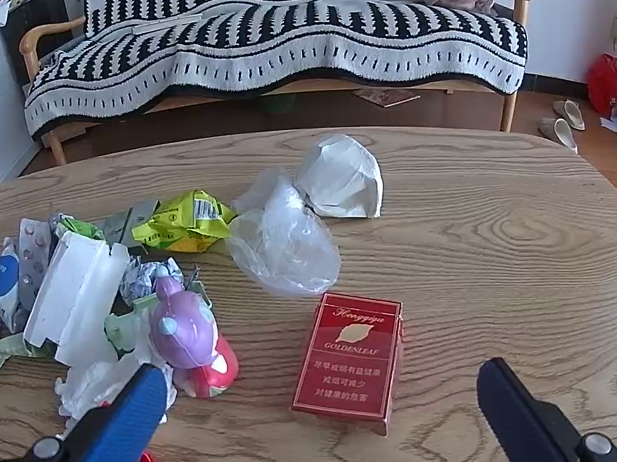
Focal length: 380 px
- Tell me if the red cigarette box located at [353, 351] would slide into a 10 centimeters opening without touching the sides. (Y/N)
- Y
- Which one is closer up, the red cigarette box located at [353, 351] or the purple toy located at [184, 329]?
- The purple toy
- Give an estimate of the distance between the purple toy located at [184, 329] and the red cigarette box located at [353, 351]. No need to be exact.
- 10 centimeters
